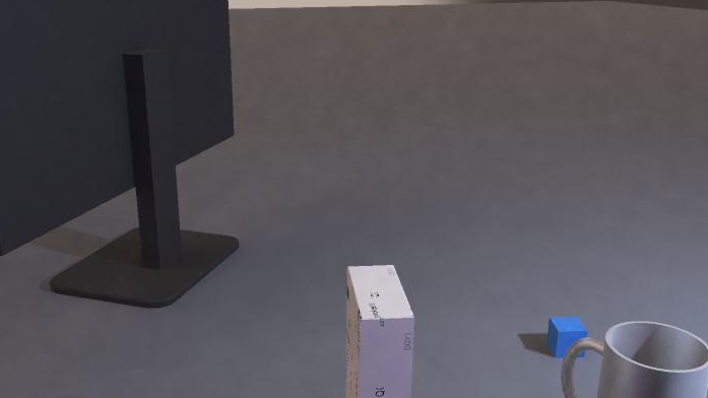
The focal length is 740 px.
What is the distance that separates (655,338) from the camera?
61.3 centimetres

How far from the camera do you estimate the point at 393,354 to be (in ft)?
1.644

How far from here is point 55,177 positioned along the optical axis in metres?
0.777

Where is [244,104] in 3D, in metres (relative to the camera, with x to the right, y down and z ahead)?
(-0.293, -0.253, 1.994)

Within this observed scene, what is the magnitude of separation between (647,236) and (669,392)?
1.985 feet

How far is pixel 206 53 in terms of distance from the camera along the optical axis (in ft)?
3.489

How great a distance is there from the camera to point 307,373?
2.427 feet

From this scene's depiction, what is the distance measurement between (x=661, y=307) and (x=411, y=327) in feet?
1.680

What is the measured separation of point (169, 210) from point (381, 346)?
529mm

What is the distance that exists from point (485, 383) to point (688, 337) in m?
0.204

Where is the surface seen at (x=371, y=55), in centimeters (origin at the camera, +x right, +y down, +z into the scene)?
(6.7, -56.1, 291.8)

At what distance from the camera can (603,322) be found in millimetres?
847

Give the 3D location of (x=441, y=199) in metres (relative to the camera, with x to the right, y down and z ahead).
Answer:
(0.148, 0.001, 1.258)

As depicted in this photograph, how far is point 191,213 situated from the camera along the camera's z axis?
1.177m

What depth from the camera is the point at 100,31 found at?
2.706 ft

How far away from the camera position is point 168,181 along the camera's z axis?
94.4 centimetres

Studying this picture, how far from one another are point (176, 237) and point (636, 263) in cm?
62.0
